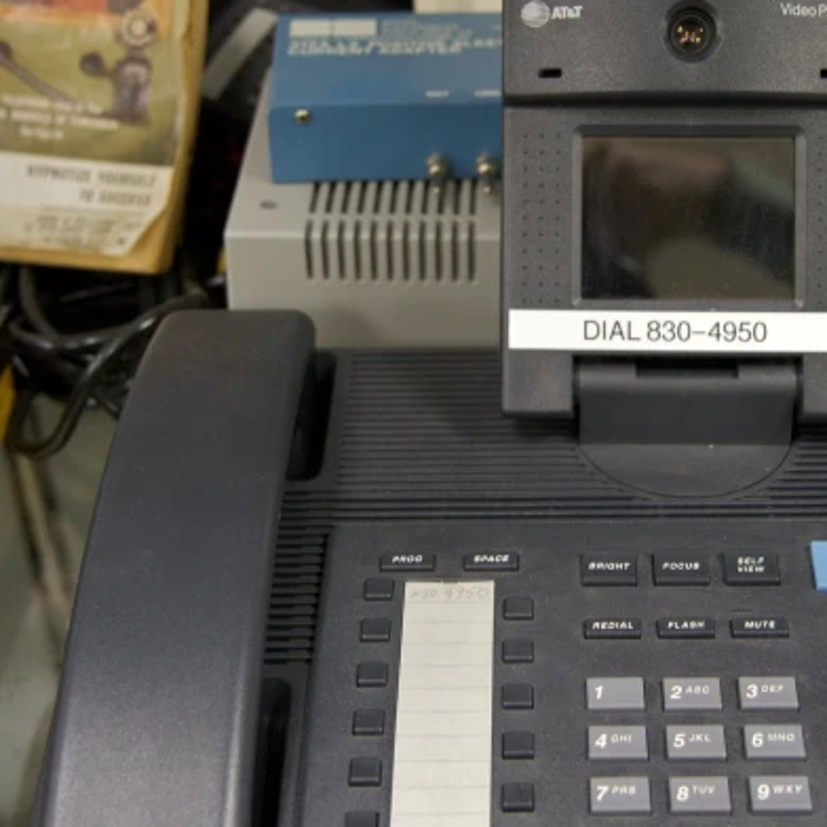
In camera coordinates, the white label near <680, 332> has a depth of 652 millimetres.
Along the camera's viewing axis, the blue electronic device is 757 millimetres out.
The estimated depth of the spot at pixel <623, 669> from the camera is 608 millimetres.
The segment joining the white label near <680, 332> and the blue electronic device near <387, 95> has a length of 155 millimetres.
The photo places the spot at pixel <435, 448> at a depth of 680 millimetres.
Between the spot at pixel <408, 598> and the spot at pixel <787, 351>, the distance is 123 millimetres.
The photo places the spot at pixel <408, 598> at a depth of 628 millimetres.
